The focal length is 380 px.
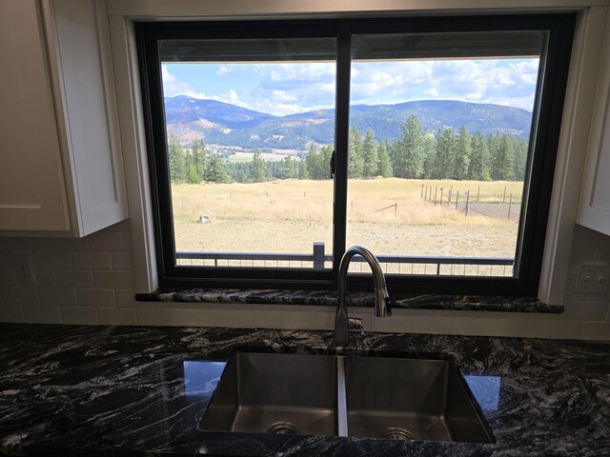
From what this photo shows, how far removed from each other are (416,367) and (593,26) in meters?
1.30

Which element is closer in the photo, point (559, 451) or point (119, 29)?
point (559, 451)

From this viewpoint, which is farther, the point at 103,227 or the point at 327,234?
the point at 327,234

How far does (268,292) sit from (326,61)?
3.09 ft

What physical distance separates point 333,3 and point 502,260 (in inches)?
46.1

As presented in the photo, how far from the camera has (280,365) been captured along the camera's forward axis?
1.41 metres

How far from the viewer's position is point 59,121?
3.59ft

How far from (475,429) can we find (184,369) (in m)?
0.94

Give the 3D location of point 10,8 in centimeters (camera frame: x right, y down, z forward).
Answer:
(-79, -59, 101)

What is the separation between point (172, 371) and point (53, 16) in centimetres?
113

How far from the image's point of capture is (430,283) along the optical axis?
1.55 m

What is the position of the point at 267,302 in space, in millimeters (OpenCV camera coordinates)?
(-152, 297, 1516)

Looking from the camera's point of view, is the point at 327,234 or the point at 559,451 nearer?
the point at 559,451

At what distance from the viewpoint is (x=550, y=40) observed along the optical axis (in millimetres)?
1324

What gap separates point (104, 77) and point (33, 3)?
0.32m

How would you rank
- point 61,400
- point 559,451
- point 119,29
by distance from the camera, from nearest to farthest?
point 559,451
point 61,400
point 119,29

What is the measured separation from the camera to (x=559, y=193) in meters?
1.36

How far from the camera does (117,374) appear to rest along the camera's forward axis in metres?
1.25

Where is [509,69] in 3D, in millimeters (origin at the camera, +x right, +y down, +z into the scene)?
(750, -583, 1382)

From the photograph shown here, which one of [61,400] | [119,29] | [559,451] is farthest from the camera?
[119,29]

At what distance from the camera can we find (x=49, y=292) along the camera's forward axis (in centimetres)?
157

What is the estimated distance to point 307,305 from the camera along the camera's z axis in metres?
1.51

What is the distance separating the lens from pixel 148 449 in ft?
3.08
